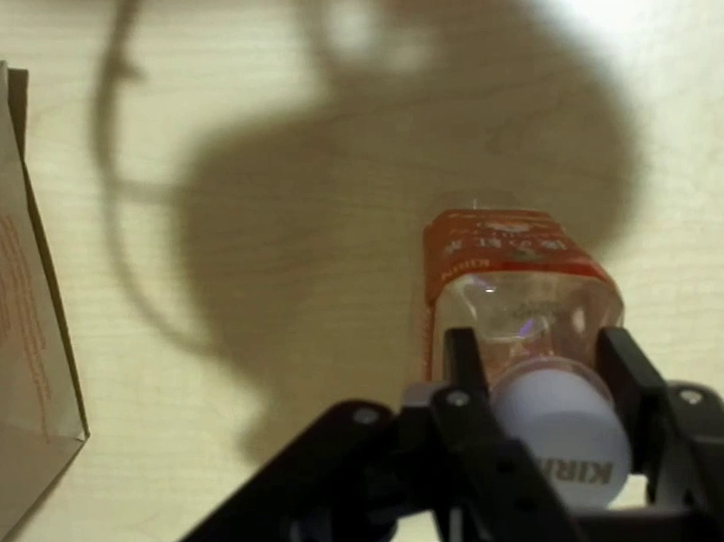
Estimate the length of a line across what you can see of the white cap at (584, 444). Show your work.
True size ≈ 3.6 cm
Edges: (519, 365), (621, 489)
Size in the image = √((621 − 519)² + (489 − 365)²) = 161 px
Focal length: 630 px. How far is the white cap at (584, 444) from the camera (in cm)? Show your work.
Distance from the camera = focal length × true size ÷ size in the image = 630 × 3.6 ÷ 161 = 14.1 cm
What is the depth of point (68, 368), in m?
0.37
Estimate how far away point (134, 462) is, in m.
0.40
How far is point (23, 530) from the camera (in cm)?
41.6
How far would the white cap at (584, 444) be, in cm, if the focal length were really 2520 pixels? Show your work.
Distance from the camera = focal length × true size ÷ size in the image = 2520 × 3.6 ÷ 161 = 56.3 cm
